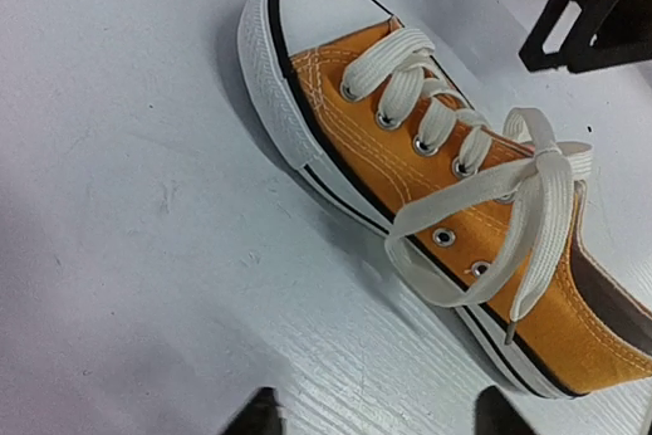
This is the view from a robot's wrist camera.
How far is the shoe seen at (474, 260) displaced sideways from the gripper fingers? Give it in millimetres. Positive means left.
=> -33
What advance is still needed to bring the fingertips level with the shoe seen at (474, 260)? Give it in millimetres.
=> 66
